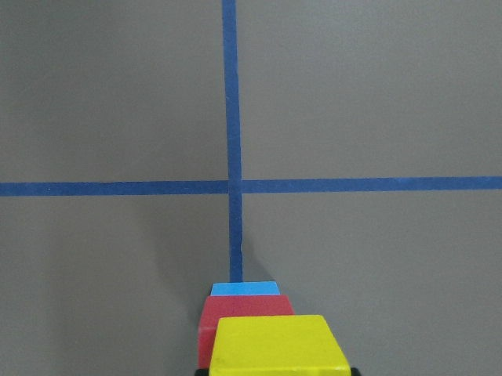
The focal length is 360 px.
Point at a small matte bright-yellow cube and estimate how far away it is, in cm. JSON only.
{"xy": [296, 345], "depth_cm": 15.0}
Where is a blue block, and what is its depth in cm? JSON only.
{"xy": [267, 287], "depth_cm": 26.3}
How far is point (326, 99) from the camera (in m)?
0.270
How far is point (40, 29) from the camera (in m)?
0.260
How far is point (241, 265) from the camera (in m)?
0.276
